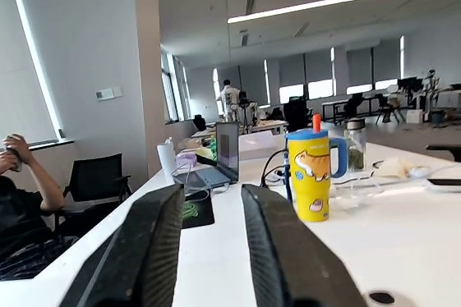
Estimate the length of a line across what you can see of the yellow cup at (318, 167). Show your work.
Real size ≈ 19.8 cm
Opposite edges: (315, 132), (324, 220)
Apparent size = √((324 - 315)² + (220 - 132)²) = 88 px
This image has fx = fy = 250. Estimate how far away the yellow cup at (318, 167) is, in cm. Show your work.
Distance from the camera = focal length · real size / apparent size = 250 · 19.8 / 88 = 56.2 cm
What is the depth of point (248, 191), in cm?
8.6
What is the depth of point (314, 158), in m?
0.531
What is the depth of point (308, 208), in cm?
56.5
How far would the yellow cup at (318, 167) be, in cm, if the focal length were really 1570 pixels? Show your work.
Distance from the camera = focal length · real size / apparent size = 1570 · 19.8 / 88 = 353.2 cm
